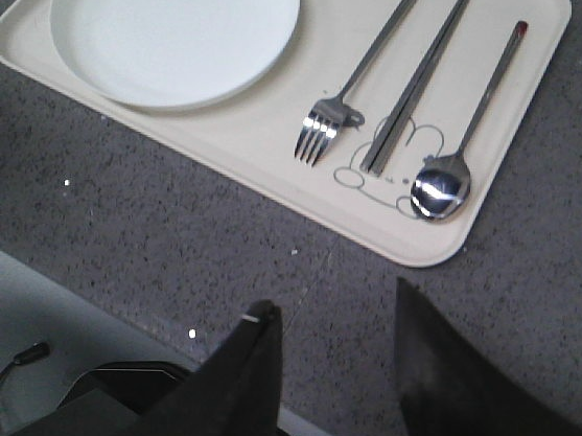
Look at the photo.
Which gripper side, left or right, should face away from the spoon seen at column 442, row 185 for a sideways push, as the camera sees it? left
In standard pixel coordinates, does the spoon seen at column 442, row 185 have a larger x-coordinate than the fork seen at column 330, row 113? yes
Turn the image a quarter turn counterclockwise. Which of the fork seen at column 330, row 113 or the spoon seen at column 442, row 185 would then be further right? the spoon
